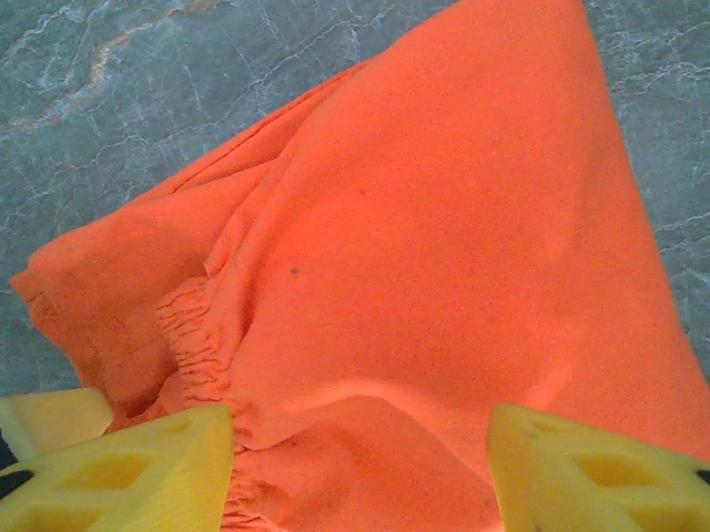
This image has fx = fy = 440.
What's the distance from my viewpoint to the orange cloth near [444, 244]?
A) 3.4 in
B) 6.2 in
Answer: B
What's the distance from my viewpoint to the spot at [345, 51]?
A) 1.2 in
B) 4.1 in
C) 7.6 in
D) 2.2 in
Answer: C
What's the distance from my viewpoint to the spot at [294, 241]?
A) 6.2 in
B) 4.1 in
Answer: A
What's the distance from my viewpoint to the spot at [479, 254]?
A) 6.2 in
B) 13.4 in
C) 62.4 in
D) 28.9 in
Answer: A
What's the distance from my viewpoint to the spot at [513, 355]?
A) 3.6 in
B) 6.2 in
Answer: B
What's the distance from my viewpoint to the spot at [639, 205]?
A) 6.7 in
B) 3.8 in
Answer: A
